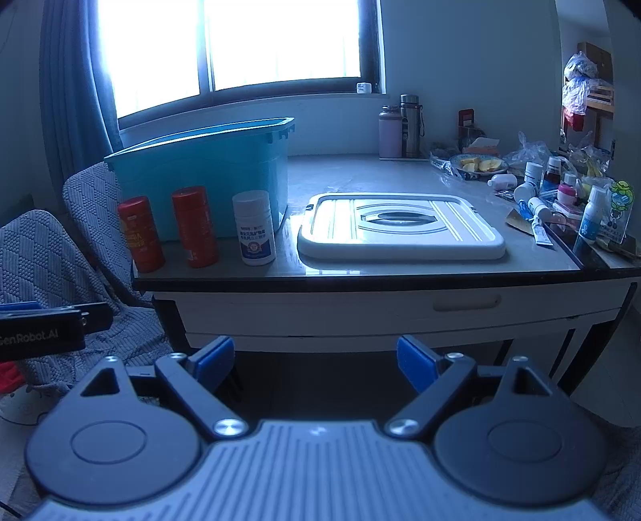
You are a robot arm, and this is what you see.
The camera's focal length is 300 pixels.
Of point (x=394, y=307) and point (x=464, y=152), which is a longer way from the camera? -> point (x=464, y=152)
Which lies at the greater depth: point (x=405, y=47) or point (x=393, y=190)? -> point (x=405, y=47)
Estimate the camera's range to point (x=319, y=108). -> approximately 100.9cm
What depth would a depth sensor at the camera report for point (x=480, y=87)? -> approximately 87.9cm
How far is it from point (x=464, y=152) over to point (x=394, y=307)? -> approximately 78.7cm
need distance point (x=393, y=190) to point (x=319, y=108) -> approximately 57.1cm
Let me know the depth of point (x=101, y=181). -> approximately 84.9cm
